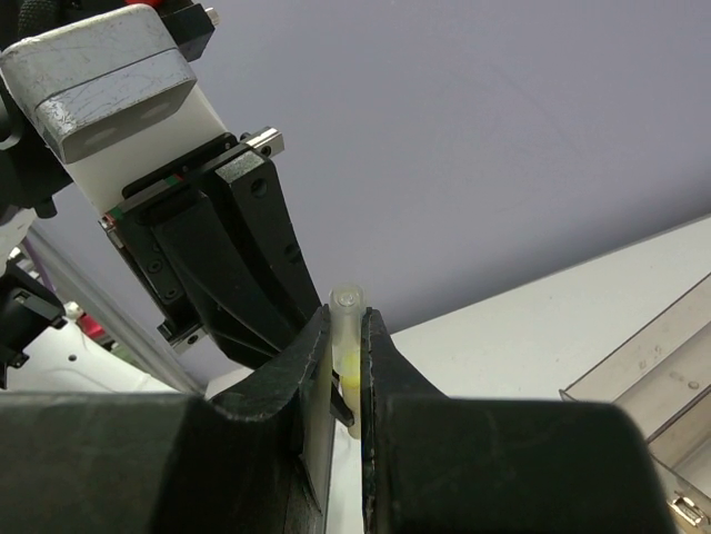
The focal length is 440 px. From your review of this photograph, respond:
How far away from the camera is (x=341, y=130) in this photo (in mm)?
564

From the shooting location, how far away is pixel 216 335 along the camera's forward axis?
0.677 ft

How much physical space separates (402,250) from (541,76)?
0.293 metres

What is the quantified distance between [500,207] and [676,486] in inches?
15.43

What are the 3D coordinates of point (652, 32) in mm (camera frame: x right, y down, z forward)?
(337, -271, 505)

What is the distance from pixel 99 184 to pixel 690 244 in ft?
2.103

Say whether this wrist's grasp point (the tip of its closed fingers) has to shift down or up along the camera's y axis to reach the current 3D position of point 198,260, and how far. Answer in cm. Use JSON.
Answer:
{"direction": "up", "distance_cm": 2.0}

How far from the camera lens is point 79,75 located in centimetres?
11.2

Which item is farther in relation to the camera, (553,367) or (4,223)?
(553,367)

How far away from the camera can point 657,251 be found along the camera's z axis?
0.562m

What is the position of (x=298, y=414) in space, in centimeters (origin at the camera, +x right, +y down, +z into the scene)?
(-1.0, 2.2, 6.4)

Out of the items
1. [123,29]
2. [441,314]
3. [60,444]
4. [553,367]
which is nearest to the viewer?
[60,444]

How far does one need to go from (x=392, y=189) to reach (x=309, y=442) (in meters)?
0.559

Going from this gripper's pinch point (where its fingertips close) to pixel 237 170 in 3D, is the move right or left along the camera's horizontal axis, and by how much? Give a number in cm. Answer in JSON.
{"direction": "left", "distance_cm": 4.2}

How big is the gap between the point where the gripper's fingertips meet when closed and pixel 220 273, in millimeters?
56

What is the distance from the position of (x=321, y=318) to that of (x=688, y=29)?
0.612 meters

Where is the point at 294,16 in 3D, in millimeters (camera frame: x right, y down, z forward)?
(-78, -280, 487)

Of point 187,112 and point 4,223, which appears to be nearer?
point 187,112

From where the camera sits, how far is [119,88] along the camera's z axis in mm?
117

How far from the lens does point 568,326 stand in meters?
0.537

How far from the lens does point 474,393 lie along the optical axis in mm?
526

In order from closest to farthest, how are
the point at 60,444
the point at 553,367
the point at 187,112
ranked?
the point at 60,444 → the point at 187,112 → the point at 553,367

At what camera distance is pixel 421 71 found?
1.732 feet

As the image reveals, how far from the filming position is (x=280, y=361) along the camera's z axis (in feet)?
0.315

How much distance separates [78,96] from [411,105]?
0.483m

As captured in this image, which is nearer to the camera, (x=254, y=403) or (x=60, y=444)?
(x=60, y=444)

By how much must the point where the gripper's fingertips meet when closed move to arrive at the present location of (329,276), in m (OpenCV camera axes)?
(-0.049, 0.000, 0.536)
